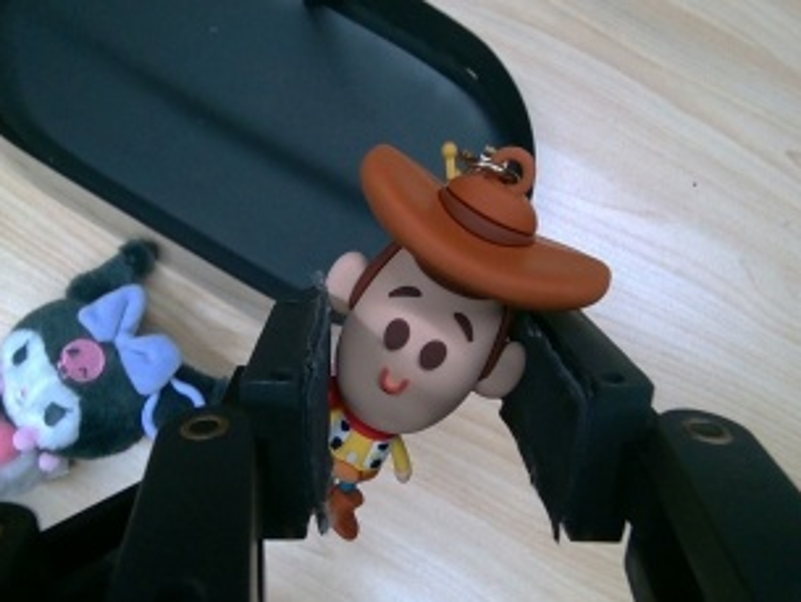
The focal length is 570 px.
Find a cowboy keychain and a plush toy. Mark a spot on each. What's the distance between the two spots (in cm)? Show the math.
Cowboy keychain: at (466, 269), depth ≈ 8.1 cm
Plush toy: at (82, 387), depth ≈ 23.6 cm
Gap in the image plane ≈ 13.9 cm
Depth gap = 23.6 − 8.1 = 15.5 cm
Distance = √(gap in the image plane² + depth gap²) = √(13.9² + 15.5²) = 20.8 cm
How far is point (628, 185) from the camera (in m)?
0.290
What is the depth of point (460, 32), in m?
0.277
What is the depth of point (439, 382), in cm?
9.0
